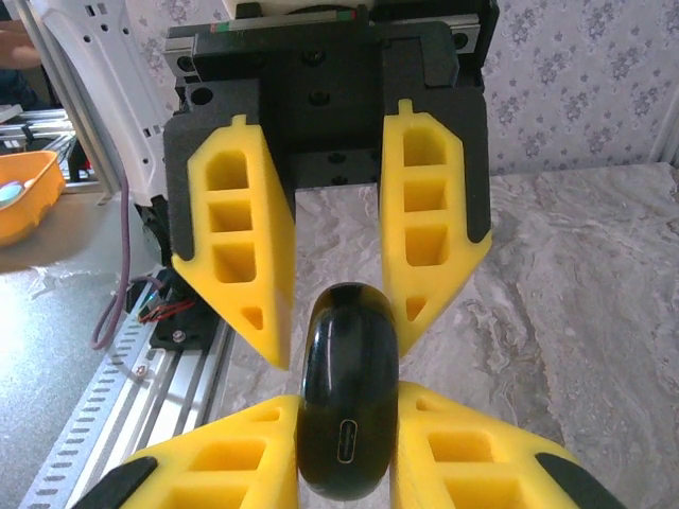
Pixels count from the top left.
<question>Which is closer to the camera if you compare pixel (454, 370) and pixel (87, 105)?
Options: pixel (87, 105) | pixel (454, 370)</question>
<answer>pixel (454, 370)</answer>
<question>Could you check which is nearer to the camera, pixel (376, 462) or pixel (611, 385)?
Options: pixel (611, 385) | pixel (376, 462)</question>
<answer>pixel (376, 462)</answer>
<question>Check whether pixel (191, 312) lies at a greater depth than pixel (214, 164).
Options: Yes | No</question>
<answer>Yes</answer>
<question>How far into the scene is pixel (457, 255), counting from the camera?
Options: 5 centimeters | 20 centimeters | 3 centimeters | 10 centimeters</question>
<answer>10 centimeters</answer>
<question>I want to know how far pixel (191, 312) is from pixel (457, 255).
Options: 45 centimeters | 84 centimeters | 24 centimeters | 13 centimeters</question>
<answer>45 centimeters</answer>
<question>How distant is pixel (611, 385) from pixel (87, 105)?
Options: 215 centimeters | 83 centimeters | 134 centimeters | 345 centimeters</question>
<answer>83 centimeters</answer>
